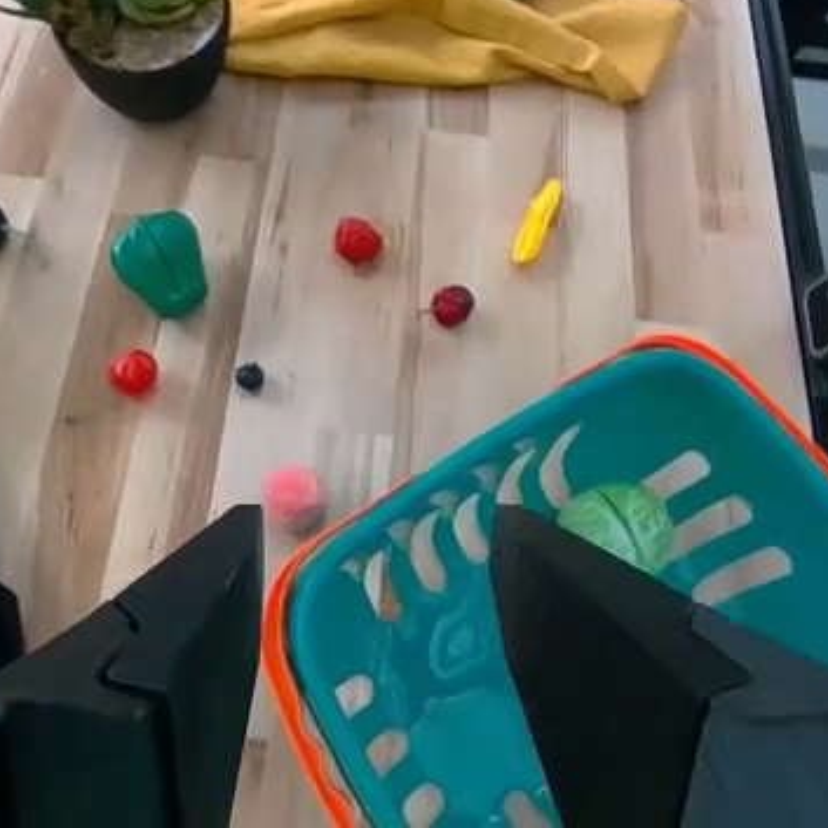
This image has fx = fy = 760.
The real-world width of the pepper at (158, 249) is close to 5.2 cm.
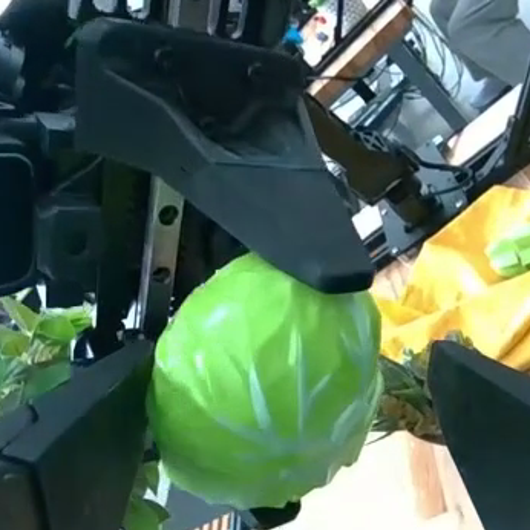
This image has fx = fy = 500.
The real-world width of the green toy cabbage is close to 4.3 cm.
